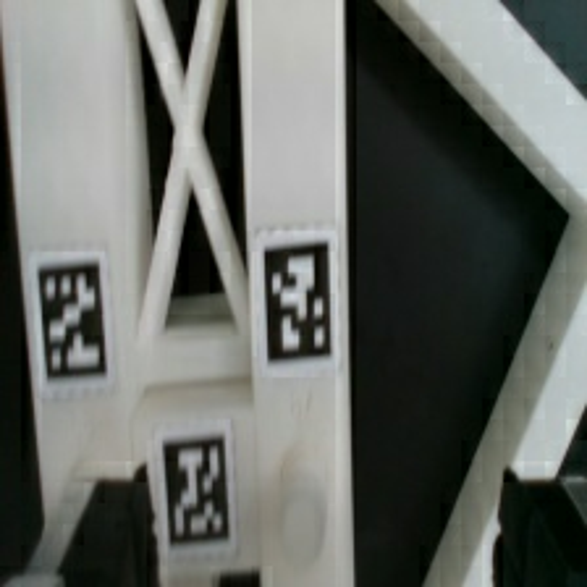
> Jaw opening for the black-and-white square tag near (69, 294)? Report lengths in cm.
2.4 centimeters
